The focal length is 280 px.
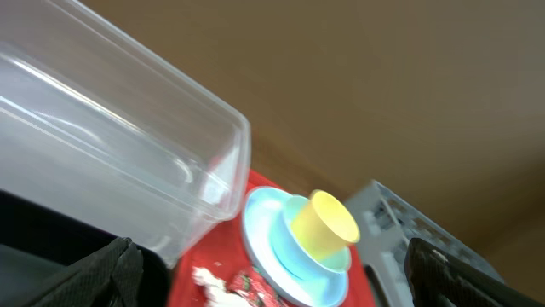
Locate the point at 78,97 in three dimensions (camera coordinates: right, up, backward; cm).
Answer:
(-23.6, 6.8, -33.1)

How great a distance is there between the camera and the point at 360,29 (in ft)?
1.726

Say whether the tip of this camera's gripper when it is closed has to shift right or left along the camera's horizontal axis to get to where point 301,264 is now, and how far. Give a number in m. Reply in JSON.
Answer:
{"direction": "right", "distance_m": 0.034}

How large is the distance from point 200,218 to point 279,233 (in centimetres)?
16.3

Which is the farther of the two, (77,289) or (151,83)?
(151,83)

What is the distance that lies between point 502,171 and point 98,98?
911mm

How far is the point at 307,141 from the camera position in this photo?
2.158 ft

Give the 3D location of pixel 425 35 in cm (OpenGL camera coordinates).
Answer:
(29.6, 23.1, -53.4)

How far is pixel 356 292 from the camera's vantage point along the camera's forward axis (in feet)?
1.367

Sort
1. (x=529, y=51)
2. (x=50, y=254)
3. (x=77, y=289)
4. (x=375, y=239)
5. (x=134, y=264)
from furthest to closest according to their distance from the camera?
(x=529, y=51)
(x=375, y=239)
(x=50, y=254)
(x=134, y=264)
(x=77, y=289)

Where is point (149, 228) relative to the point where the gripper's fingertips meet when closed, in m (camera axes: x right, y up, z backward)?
(-0.103, -0.029, -0.136)

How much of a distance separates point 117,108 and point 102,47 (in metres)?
0.078

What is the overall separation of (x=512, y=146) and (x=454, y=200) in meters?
0.195

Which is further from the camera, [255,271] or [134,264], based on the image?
[255,271]

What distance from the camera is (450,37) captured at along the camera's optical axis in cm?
53.6

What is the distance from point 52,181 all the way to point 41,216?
0.228ft

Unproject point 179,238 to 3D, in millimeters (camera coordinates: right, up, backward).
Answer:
(-80, -71, -233)

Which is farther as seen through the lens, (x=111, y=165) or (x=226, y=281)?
(x=226, y=281)

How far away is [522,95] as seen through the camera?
0.604 metres

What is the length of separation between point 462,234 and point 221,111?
2.845ft

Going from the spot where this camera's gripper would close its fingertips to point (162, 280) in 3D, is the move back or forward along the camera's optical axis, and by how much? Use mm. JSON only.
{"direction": "forward", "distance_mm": 114}

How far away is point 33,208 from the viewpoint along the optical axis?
0.589 ft

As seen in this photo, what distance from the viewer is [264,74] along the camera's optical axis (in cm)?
56.8

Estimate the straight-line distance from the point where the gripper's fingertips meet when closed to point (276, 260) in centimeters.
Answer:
27.1

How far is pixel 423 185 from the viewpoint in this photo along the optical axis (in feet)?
2.419

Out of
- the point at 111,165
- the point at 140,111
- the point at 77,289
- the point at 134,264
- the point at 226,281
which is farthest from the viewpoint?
the point at 140,111

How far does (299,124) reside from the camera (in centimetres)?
63.3
